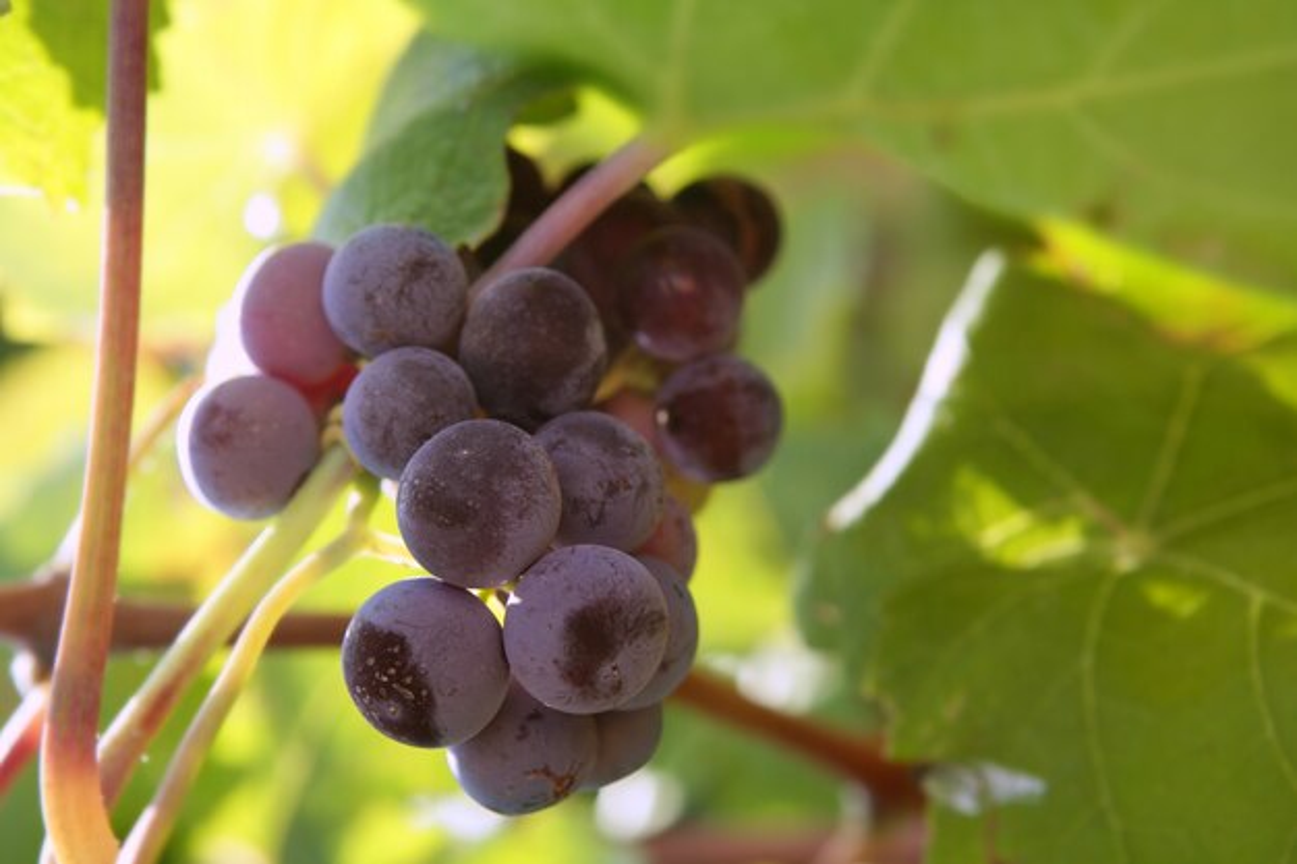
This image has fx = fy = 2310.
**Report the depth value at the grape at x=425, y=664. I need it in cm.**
Around 22.2 centimetres

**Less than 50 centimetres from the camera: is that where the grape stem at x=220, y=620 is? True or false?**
True

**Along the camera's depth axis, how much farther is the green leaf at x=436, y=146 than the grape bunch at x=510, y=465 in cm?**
Around 6.0 centimetres

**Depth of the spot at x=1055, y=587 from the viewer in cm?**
Around 31.1 centimetres

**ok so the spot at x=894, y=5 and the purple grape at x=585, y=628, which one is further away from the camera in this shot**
The spot at x=894, y=5

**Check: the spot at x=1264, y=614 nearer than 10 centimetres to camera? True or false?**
False

